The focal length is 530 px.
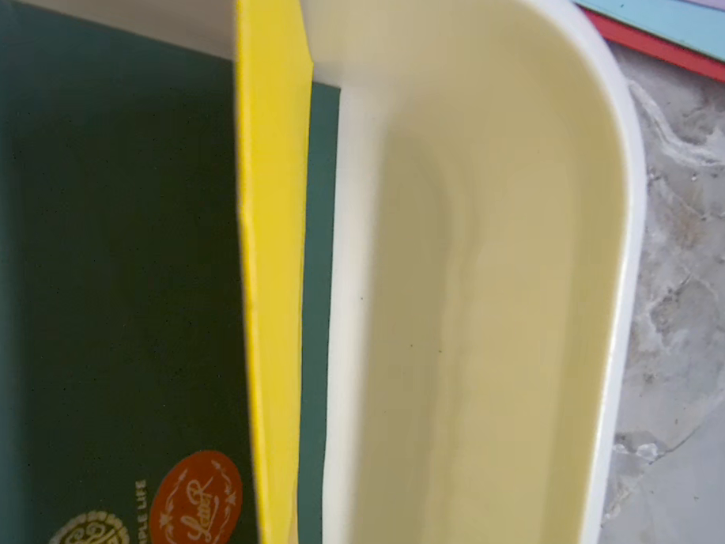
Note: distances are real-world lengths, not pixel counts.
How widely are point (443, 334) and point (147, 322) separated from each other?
0.344 feet

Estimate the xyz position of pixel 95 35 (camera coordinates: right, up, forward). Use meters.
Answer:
(-0.053, 0.044, 0.105)

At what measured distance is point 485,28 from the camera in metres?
0.131

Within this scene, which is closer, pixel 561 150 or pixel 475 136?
pixel 561 150

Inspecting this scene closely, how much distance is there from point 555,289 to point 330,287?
0.212ft

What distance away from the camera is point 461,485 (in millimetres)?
177

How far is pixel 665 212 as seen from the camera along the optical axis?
21.1cm

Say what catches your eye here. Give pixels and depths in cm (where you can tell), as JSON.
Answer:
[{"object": "yellow envelope", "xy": [271, 205]}, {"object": "white box", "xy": [619, 205], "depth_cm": 13.0}]

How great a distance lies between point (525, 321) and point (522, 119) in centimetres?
4.9

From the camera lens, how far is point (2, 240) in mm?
93

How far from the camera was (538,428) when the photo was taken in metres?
0.148

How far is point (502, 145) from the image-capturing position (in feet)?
0.514

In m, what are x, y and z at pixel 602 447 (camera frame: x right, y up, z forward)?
(0.055, -0.040, 0.132)

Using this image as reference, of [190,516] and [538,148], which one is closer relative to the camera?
[190,516]

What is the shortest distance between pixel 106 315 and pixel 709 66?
20.3cm

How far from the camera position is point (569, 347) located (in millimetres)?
140

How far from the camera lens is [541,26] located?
0.125 m

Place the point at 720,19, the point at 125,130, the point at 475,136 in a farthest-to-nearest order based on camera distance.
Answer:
1. the point at 720,19
2. the point at 475,136
3. the point at 125,130
